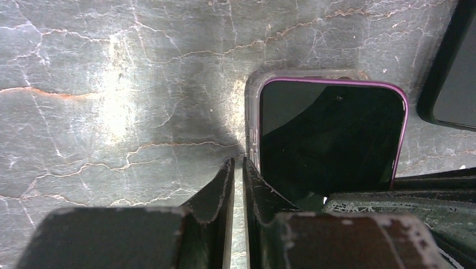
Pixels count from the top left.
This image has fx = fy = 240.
In the real world, how wide is the phone @ <333, 121>? Roughly is fine. -> 78 mm
Depth of the phone @ <333, 121> from the viewer? Roughly is fine. -> 134 mm
